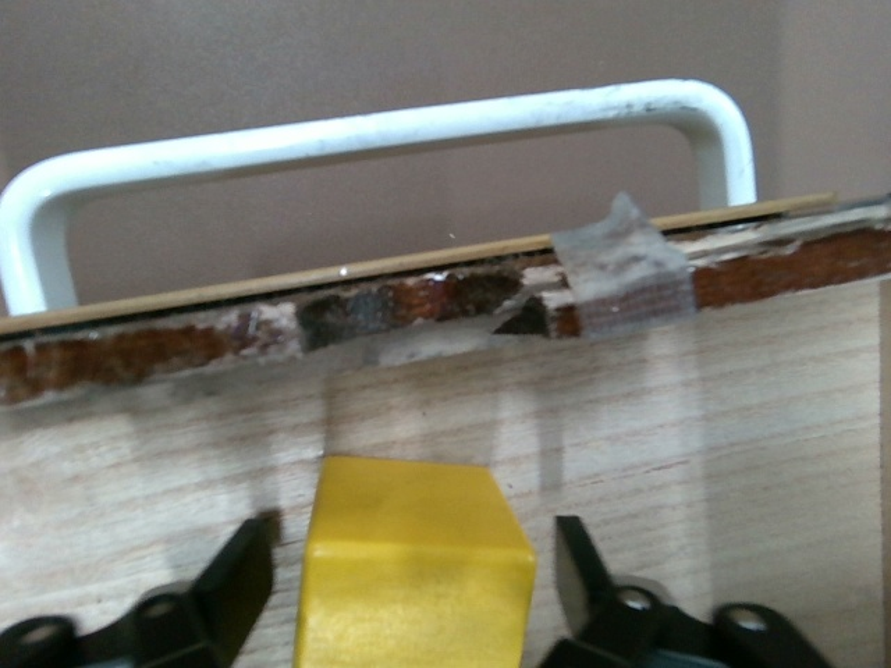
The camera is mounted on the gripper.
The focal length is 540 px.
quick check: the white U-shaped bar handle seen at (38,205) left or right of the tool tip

Left.

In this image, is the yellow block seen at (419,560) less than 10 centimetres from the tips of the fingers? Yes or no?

Yes.

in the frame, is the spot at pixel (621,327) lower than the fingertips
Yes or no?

No.

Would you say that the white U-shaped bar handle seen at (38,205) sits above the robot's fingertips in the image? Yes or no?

Yes.

